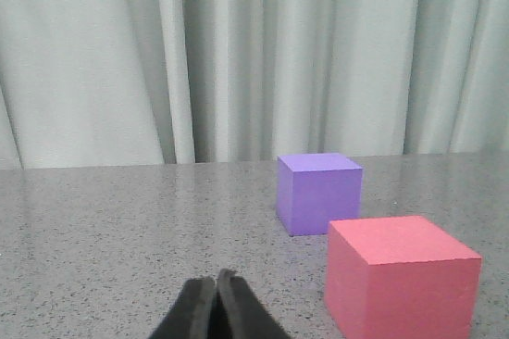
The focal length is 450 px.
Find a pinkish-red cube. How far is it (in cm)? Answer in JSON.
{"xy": [403, 278], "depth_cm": 23.1}
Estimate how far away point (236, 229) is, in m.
0.422
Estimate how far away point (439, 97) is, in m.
0.649
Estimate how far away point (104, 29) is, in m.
0.595
